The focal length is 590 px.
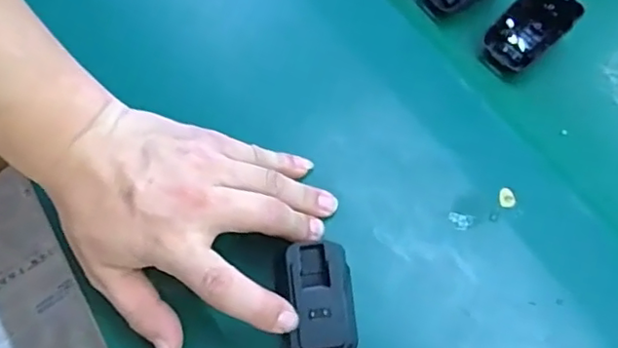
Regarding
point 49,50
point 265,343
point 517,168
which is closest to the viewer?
point 49,50

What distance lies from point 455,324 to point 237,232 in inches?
5.52

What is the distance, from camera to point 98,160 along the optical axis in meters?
0.322

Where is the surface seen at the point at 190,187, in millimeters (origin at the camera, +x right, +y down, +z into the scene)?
(-64, 7, 319)

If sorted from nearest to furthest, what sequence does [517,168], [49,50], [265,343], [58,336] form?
[49,50] < [265,343] < [517,168] < [58,336]

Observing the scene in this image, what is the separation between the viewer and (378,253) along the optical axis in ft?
1.238

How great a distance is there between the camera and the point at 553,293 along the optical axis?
1.204 feet

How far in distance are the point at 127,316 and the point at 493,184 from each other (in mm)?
244

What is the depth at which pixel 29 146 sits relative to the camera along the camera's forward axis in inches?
12.43

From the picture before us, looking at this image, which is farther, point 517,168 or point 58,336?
point 58,336

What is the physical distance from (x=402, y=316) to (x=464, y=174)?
106 millimetres

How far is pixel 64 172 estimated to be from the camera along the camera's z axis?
12.78 inches

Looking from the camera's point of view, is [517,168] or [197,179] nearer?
[197,179]

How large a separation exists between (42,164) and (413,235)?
0.225 m

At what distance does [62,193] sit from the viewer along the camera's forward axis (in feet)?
1.077

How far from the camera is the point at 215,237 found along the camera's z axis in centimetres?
33.4

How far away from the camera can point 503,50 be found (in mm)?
448

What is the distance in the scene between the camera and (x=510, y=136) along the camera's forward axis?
16.33 inches

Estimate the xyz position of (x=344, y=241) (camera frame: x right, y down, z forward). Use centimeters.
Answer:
(2.3, 4.3, 38.2)

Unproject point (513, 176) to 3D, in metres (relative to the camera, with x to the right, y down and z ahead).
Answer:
(0.138, 0.002, 0.400)

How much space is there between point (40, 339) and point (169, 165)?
1.242ft

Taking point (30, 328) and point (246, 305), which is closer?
point (246, 305)

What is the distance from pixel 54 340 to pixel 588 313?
19.41 inches
